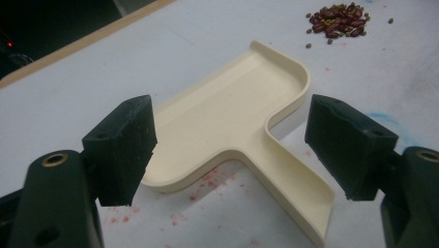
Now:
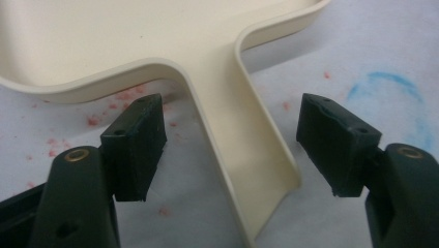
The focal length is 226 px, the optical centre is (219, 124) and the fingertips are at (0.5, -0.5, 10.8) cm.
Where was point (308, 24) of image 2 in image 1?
[302, 102]
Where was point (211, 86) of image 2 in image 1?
[258, 155]
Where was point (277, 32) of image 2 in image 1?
[286, 112]
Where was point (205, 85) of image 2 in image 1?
[254, 155]
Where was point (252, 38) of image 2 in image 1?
[273, 120]
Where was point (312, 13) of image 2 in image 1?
[303, 95]
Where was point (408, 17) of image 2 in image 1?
[363, 78]
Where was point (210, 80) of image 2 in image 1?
[256, 151]
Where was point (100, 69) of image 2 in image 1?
[189, 166]
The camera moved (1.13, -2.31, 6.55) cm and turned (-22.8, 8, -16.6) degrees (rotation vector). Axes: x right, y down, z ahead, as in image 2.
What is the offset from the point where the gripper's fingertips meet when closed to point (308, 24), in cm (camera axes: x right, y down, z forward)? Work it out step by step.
Same point in image 1: (302, 102)
Lens distortion: small
With the camera's turn undone = (302, 102) rotated by (22.8, -8, 16.6) degrees = (291, 30)
Disparity in x = 291 − 308 = -17 px
Pixels from centre = 291 − 219 = 72 px
Depth = (focal length × move right − pixels from centre × move ahead) / disparity = (226 × 1.13 − 72 × 6.55) / (-17) = (255.38 − 471.6) / (-17) = -216.22 / (-17) = 12.7 cm
Right of the camera = (x − centre x) × depth / focal length = (308 − 219) × 12.7 / 226 = 5.0 cm
Down from the camera = (y − centre y) × depth / focal length = (24 − 124) × 12.7 / 226 = -5.6 cm
Offset = (right, down, depth) − fingertips = (5.0, -5.6, 12.7) − (0.5, -0.5, 10.8) = (4.5, -5.1, 1.9) cm
Between the fingers? no
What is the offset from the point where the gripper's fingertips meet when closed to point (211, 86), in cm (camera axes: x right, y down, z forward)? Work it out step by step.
Same point in image 1: (258, 155)
Lens distortion: small
With the camera's turn undone = (258, 155) rotated by (22.8, -8, 16.6) degrees = (229, 70)
Disparity in x = 229 − 211 = 18 px
Pixels from centre = 229 − 219 = 10 px
Depth = (focal length × move right − pixels from centre × move ahead) / disparity = (226 × 1.13 − 10 × 6.55) / 18 = (255.38 − 65.5) / 18 = 189.88 / 18 = 10.5 cm
Right of the camera = (x − centre x) × depth / focal length = (211 − 219) × 10.5 / 226 = -0.4 cm
Down from the camera = (y − centre y) × depth / focal length = (86 − 124) × 10.5 / 226 = -1.8 cm
Offset = (right, down, depth) − fingertips = (-0.4, -1.8, 10.5) − (0.5, -0.5, 10.8) = (-0.9, -1.3, -0.3) cm
Between the fingers? maybe
